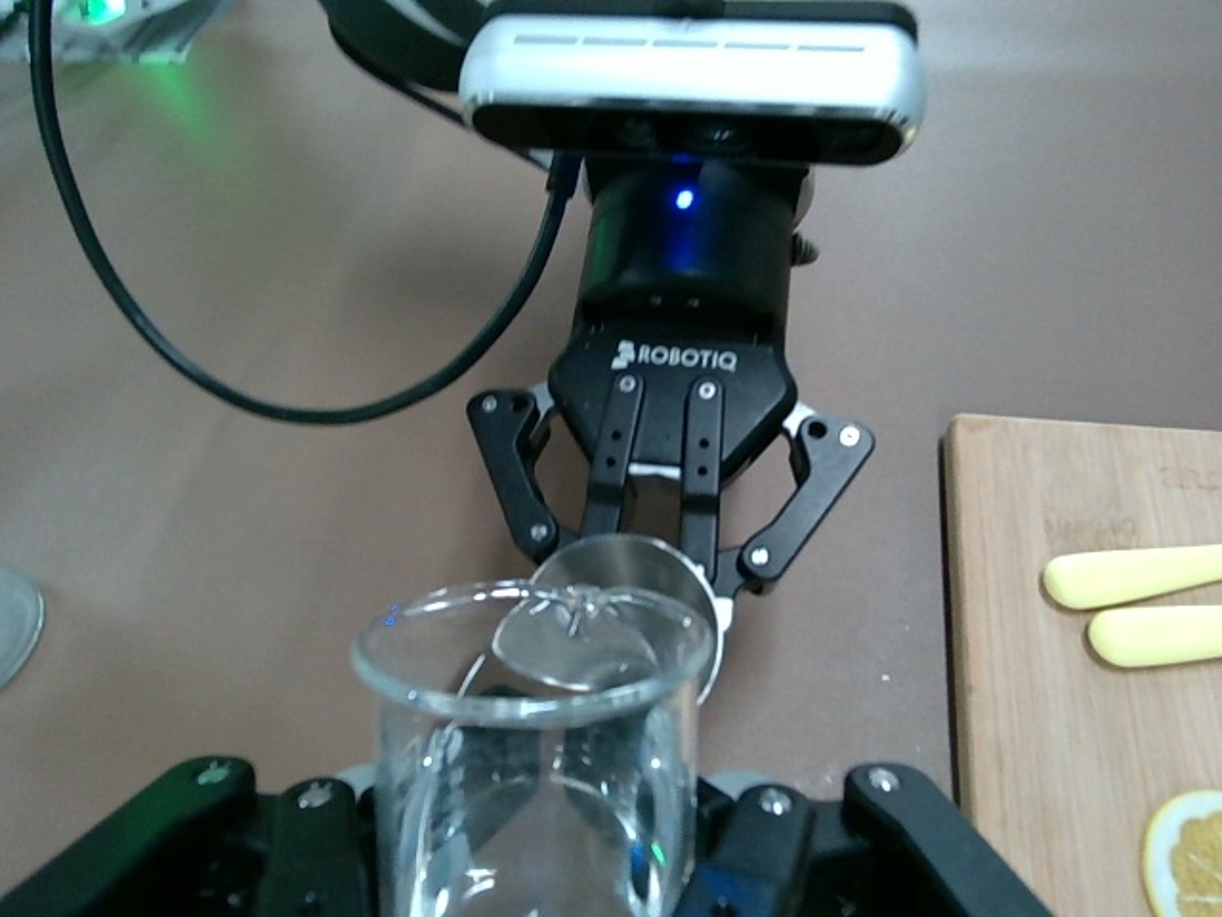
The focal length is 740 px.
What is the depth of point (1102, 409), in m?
0.357
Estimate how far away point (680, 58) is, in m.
0.155
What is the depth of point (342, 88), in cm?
56.8
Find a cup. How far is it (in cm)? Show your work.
Position in the image: (537, 782)
Edges: (379, 748), (695, 748)
Apparent size = 695 - 379 = 316 px
Physical size ≈ 5.1 cm
Depth = focal length × physical size / apparent size = 740 × 5.1 / 316 = 11.9 cm
